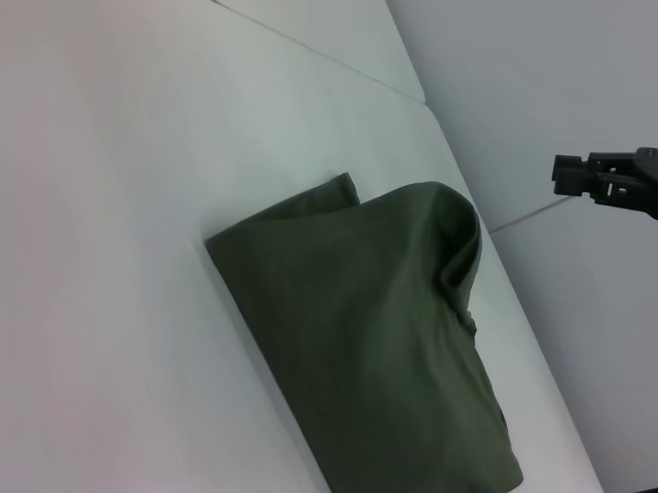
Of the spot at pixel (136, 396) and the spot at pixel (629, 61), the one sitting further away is the spot at pixel (629, 61).
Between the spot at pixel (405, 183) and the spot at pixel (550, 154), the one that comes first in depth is the spot at pixel (405, 183).
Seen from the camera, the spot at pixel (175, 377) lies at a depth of 29.5 cm.
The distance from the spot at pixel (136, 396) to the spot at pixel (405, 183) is 45.3 cm.
